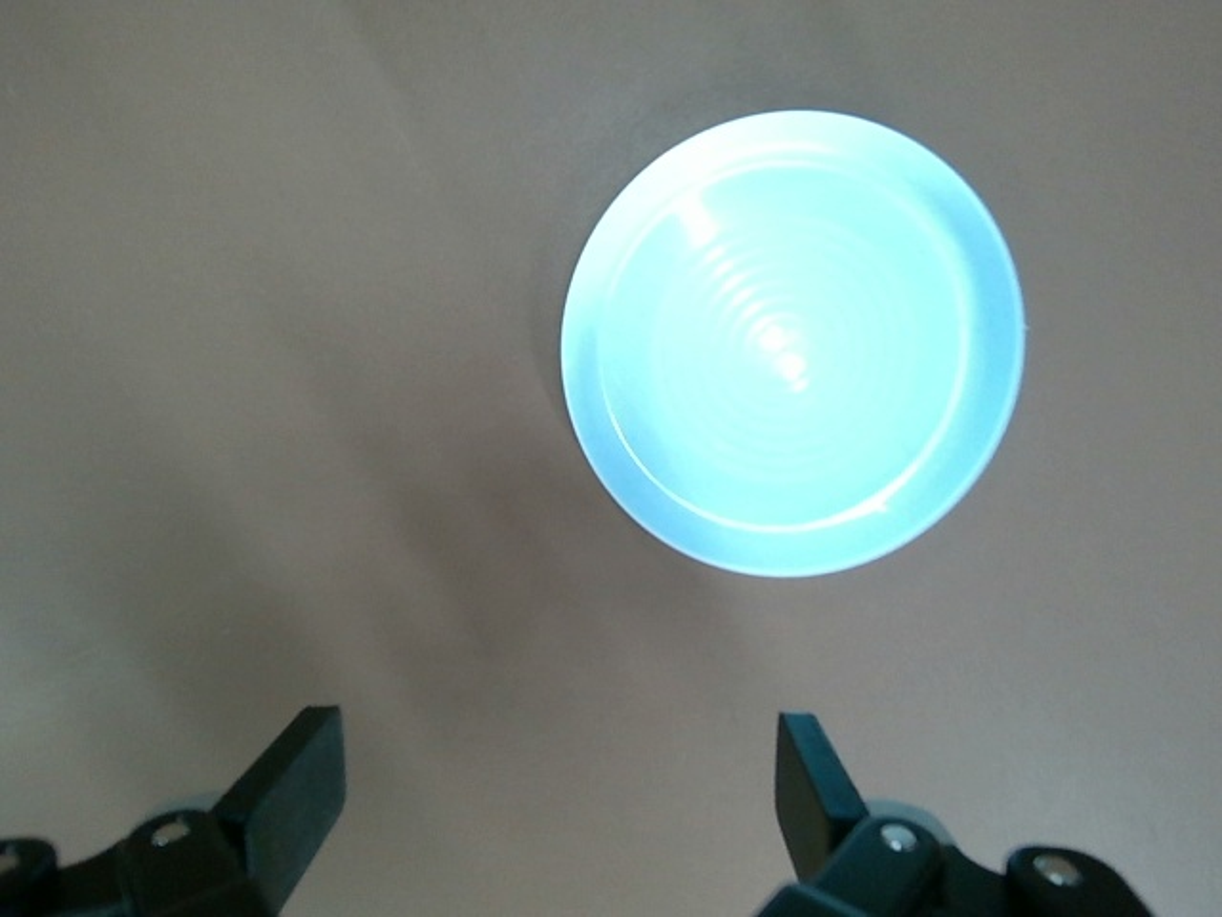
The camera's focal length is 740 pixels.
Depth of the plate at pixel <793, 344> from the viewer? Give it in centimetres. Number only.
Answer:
30.8
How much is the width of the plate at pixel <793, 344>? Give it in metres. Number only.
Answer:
0.186
